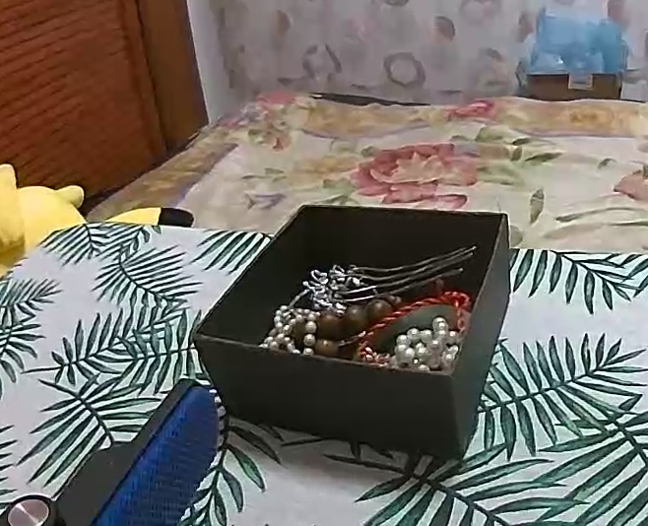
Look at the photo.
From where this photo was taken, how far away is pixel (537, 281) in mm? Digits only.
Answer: 355
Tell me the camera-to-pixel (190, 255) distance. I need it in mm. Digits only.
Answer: 468
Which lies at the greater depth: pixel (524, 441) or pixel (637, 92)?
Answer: pixel (637, 92)
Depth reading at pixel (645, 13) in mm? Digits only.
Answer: 1699
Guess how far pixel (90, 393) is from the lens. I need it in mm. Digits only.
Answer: 352
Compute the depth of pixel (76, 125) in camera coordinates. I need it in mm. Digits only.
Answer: 1237
